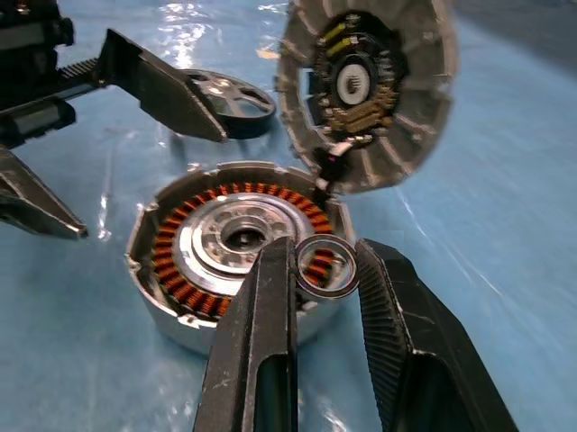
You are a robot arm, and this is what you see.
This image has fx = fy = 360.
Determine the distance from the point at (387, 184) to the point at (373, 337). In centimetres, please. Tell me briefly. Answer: Somewhere around 7 centimeters.
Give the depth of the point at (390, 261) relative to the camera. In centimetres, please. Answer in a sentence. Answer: I'd estimate 8 centimeters.
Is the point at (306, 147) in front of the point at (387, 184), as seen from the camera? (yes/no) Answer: No.
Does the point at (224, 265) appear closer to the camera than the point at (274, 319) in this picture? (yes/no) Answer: No.
